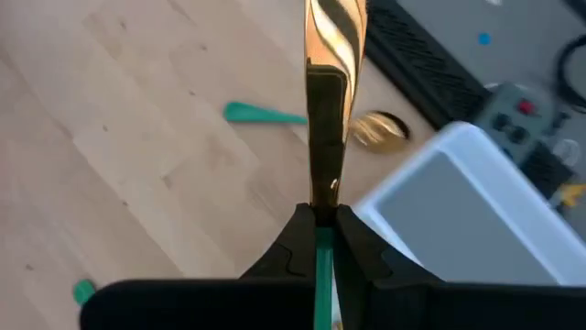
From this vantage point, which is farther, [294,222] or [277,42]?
[277,42]

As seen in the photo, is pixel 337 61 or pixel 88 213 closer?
pixel 337 61

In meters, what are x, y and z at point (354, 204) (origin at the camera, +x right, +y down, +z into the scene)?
(0.063, 0.039, 0.307)

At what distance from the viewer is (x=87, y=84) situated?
0.321m

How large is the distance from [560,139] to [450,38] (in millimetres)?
159

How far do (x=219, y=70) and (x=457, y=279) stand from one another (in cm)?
32.9

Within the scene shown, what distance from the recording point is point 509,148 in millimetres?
296

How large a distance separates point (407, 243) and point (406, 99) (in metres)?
0.149

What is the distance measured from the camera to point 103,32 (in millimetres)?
323

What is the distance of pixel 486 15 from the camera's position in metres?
0.323

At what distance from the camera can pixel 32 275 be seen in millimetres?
310

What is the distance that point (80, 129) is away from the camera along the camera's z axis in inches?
12.52

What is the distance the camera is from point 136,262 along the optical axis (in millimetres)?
309

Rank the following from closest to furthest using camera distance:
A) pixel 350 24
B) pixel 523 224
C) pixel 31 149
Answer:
pixel 350 24 < pixel 523 224 < pixel 31 149

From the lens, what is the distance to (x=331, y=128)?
8.7cm

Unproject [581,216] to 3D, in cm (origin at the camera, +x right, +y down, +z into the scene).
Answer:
(30.2, 5.2, 30.7)

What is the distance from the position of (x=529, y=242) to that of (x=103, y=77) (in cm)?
47.7
